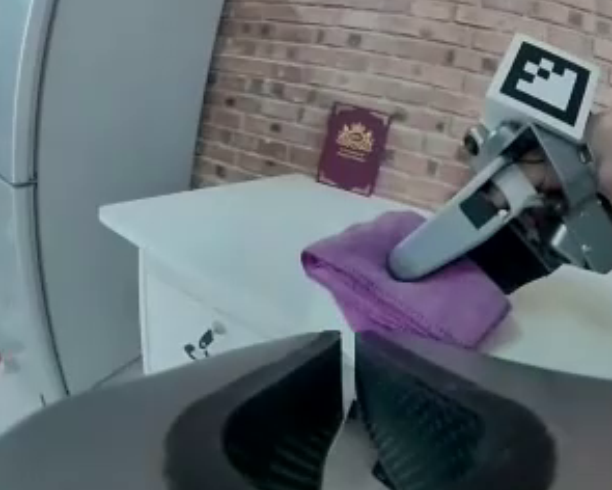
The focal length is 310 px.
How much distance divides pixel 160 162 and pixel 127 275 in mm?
341

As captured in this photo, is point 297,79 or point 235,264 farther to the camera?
point 297,79

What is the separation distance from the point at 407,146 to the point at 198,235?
58.9 cm

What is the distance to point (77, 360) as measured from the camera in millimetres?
802

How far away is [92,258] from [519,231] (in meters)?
0.90

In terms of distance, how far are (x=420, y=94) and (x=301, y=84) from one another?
340 millimetres

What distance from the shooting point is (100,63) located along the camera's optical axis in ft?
1.84

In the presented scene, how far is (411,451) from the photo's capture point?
8.5 centimetres

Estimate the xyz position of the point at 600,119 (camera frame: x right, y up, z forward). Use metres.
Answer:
(0.189, 0.072, 0.139)

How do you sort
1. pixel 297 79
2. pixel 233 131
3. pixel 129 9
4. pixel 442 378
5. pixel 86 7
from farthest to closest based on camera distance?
pixel 233 131
pixel 297 79
pixel 129 9
pixel 86 7
pixel 442 378

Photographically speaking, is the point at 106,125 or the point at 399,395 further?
the point at 106,125

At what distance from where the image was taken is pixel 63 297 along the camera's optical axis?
27.87 inches

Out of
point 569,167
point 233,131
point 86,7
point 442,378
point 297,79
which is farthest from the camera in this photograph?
point 233,131

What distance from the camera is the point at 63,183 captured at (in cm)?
61.0

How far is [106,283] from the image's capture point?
2.704 ft

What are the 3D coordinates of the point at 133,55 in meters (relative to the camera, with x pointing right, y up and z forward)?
(-0.426, 0.430, 0.619)

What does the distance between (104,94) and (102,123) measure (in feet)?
0.22

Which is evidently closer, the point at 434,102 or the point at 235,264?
the point at 235,264

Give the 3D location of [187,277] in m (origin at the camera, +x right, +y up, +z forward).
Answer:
(-0.121, -0.035, 0.323)

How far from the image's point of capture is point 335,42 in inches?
29.25

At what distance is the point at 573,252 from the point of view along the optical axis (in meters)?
0.16

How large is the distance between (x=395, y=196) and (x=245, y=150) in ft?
1.59

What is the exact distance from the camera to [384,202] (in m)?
0.78
